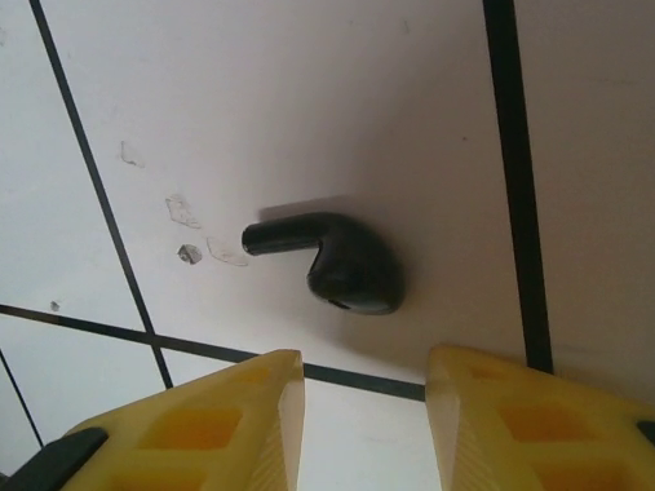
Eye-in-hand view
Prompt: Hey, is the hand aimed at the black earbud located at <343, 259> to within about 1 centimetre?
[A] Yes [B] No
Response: B

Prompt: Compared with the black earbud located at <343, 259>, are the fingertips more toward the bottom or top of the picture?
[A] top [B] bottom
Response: B

